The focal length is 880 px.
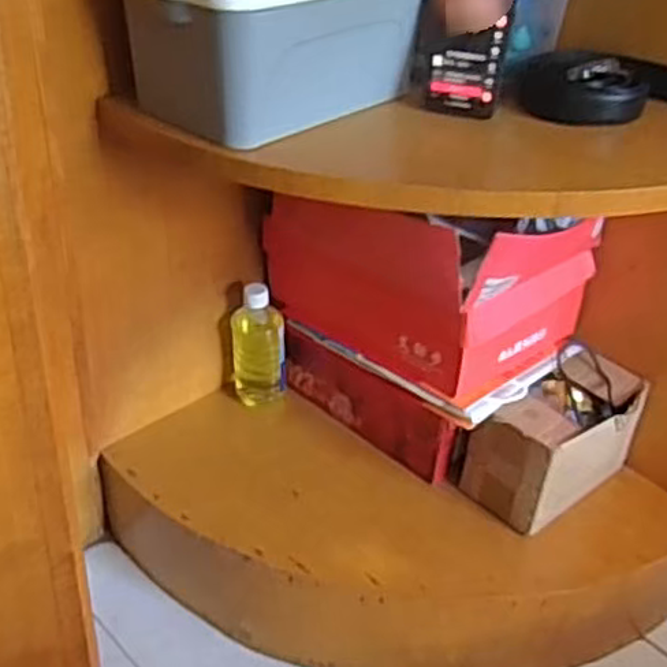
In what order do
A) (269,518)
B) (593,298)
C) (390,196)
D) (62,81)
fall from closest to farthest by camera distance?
1. (390,196)
2. (62,81)
3. (269,518)
4. (593,298)

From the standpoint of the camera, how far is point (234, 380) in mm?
1189

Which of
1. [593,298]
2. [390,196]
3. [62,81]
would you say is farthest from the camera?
[593,298]

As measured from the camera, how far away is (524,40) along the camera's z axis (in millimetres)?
946

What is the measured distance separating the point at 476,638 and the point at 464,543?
0.104 metres

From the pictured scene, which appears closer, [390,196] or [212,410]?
[390,196]

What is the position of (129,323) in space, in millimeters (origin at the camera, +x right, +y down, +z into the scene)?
(-249, -12, 1045)

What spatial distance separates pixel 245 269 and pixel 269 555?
1.256 ft

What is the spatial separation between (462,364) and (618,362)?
0.263m

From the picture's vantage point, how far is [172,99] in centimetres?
79.2

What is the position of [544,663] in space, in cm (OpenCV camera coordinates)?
(25.0, 39.4, 106.2)

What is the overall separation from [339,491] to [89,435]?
316mm

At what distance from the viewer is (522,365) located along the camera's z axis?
1068 millimetres

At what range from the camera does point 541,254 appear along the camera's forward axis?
0.928 meters

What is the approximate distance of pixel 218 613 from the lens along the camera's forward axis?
106.1 cm

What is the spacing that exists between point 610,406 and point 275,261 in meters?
0.441

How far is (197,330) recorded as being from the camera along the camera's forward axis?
1139 mm

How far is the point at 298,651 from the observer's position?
998mm

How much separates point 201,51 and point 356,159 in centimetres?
23.7

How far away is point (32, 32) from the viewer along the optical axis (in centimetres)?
79.5

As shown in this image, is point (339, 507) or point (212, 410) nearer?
point (339, 507)

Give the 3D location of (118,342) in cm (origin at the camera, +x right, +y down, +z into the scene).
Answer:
(-26.2, 1.1, 104.4)
